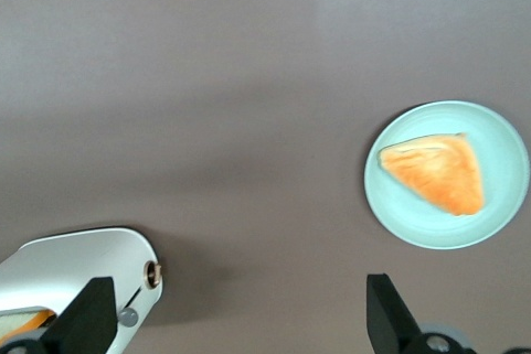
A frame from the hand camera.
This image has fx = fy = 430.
lateral correction for the grey button located at (128, 315) (m) = left by 0.161
up/down move to align with the grey button located at (128, 315) (tool frame) (m) = down by 0.213
the grey button located at (128, 315) depth estimate (m) = 0.496
